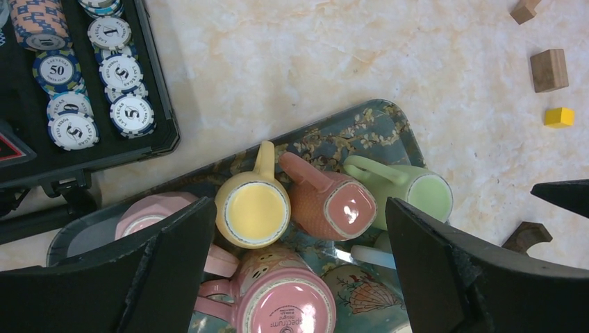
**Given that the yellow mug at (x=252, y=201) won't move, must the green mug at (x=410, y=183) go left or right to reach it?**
left

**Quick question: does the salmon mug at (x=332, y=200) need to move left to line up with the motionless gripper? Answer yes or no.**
yes

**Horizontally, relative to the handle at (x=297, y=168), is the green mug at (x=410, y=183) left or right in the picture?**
right

